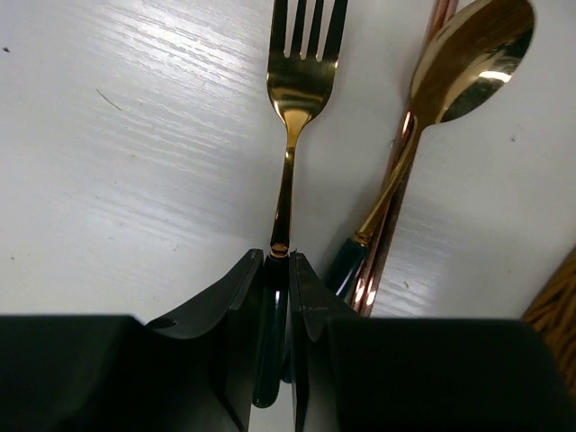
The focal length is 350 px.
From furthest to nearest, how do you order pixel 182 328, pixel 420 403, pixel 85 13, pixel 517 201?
pixel 517 201 → pixel 85 13 → pixel 182 328 → pixel 420 403

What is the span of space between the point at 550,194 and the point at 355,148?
3.53 inches

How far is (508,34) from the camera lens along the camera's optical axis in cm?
12.3

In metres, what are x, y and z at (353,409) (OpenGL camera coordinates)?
(0.005, -0.016, -0.029)

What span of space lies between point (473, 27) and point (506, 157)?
0.055 m

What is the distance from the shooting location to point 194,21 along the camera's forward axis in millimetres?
130

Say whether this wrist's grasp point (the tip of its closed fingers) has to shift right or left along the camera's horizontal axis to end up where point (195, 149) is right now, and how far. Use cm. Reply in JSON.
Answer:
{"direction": "left", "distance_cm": 3.2}

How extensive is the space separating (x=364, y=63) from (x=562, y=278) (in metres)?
0.135

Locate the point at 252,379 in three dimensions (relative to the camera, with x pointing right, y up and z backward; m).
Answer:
(-0.012, -0.052, -0.115)

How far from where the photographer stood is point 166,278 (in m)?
0.168

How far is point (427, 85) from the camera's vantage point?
133 millimetres

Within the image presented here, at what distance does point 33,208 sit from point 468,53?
0.188 meters

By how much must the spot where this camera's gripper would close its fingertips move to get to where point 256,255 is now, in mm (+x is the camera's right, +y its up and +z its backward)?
(-6, 3, 13)

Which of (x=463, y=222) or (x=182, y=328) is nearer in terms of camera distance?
(x=182, y=328)

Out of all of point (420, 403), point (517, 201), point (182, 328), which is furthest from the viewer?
point (517, 201)

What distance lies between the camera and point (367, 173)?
0.150 meters

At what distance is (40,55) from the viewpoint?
13.3 centimetres

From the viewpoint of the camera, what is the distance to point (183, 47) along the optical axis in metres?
0.133

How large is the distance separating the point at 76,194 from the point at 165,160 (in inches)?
1.70

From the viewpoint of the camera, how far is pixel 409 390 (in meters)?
0.030

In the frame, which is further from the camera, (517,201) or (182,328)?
(517,201)

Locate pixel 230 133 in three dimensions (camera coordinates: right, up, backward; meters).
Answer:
(-0.023, 0.035, -0.144)

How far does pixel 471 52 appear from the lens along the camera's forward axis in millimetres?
126

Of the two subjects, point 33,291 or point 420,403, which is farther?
point 33,291

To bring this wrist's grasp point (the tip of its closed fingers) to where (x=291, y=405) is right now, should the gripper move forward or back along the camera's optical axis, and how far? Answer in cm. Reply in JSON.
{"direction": "forward", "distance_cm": 4.8}

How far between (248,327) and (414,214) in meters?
0.093

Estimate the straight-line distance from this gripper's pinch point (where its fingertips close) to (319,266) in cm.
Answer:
2.7
